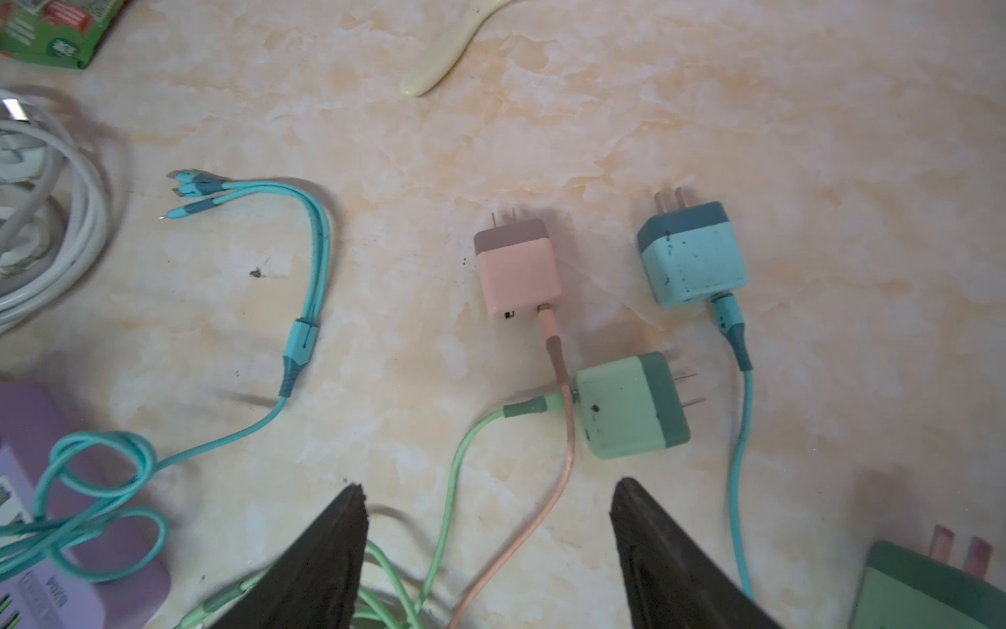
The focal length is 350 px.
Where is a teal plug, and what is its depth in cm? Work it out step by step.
Location: (689, 250)
Endpoints: (676, 210), (705, 299)
Apparent size = sqrt((705 - 676)^2 + (299 - 210)^2) = 94 px
Real size ≈ 4.6 cm
Depth = focal length * real size / apparent size = 350 * 4.6 / 94 = 17.1 cm
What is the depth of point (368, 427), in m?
0.199
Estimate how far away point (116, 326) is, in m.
0.228
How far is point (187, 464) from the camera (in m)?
0.202
